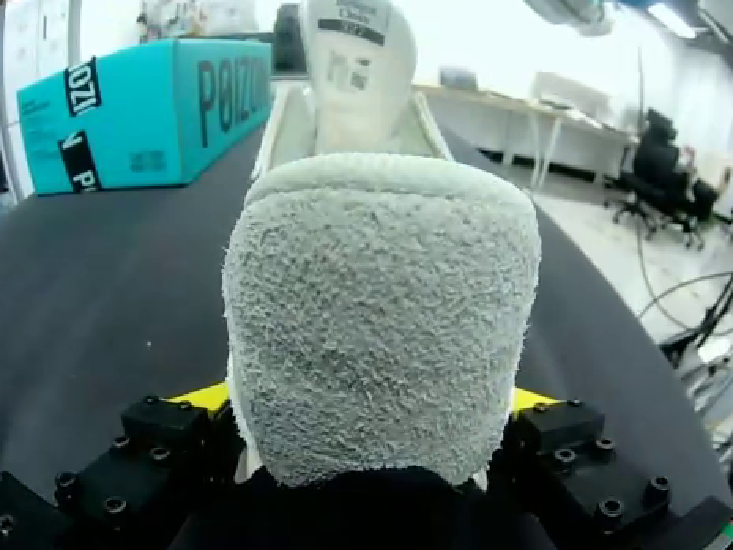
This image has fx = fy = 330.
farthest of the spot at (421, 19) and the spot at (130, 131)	spot at (421, 19)
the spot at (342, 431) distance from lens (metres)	0.063
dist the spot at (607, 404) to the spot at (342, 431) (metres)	0.161
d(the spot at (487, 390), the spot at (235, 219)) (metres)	0.248
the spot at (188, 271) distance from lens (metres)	0.199
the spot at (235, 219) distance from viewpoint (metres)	0.261
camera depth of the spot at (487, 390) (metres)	0.065
